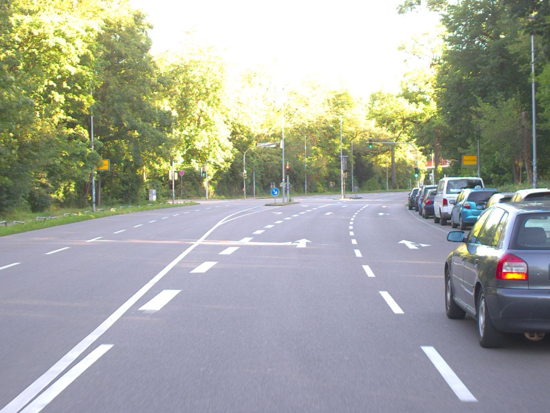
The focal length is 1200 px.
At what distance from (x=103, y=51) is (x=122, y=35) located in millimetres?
7955

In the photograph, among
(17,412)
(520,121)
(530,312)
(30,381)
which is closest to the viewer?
(17,412)

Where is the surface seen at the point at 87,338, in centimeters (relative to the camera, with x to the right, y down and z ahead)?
(-183, 128, 1173)

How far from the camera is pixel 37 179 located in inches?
2330

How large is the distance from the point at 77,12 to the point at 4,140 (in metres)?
27.4

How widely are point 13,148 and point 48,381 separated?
43191 mm

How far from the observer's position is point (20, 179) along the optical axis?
178 feet

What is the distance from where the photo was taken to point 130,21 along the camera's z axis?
79.8 metres

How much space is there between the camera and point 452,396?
28.7 feet

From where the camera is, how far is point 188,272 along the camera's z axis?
20.1 m

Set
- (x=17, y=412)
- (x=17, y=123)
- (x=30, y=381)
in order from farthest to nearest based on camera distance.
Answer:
(x=17, y=123) > (x=30, y=381) > (x=17, y=412)

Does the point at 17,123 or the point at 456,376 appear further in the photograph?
the point at 17,123

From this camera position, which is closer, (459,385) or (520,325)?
(459,385)

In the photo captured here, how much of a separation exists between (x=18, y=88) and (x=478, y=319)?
3641 centimetres

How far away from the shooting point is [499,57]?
71.1 metres

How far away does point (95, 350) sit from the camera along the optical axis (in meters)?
11.0

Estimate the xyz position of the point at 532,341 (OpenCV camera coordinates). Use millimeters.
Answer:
(2207, 1151, 10239)

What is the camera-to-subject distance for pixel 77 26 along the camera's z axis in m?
68.3

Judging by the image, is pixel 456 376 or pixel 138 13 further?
pixel 138 13

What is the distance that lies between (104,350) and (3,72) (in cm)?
3892

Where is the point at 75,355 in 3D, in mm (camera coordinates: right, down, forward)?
(-1759, 1305, 10606)

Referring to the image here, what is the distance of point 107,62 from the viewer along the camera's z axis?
73.1 m

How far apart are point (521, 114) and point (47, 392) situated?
6078 cm
